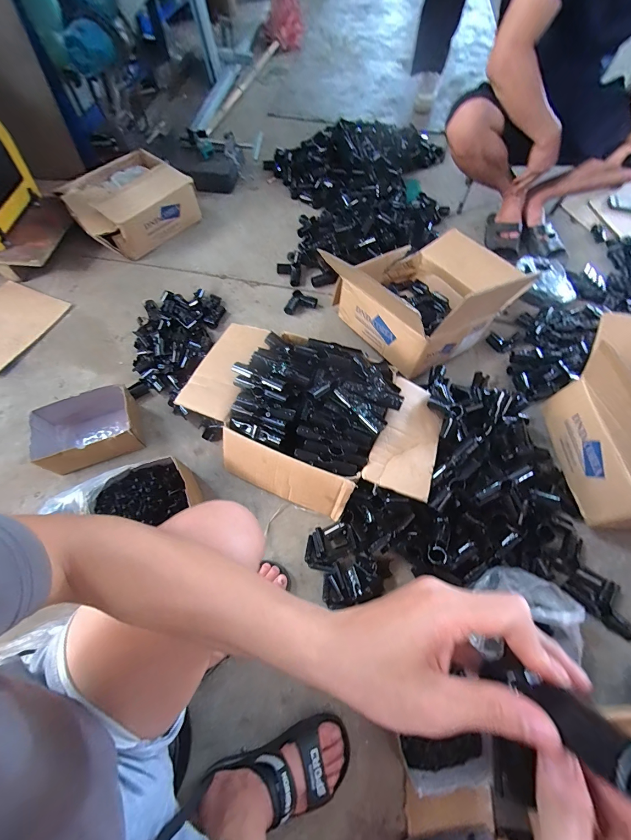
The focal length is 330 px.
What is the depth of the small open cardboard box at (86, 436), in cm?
77.8
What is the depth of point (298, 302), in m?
1.01
